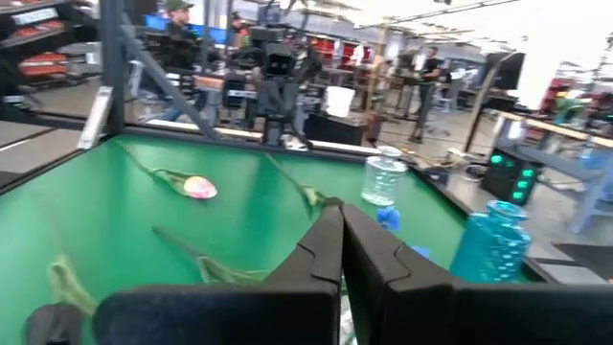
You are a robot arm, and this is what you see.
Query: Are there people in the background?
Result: Yes, there are.
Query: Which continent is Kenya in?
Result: Africa
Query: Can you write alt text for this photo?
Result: A black robot gripper reaches over a work surface with long-stemmed flowers and glass containers in a busy workshop.
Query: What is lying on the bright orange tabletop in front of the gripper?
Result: The tabletop is green; flowers with stems lie on it.
Query: Is the spot at pixel (363, 244) more in the foreground than the spot at pixel (292, 151)? Return a boolean.
Result: True
Query: Find the distance between the table at (239, 230) and the camera.
Result: The depth is 0.432 m.
Query: Compute the depth of the spot at pixel (57, 41) in camera coordinates.
Result: 0.724 m, roughly.
Query: How far from the camera would you say the spot at pixel (532, 256) is?
Result: That's 2.326 m.
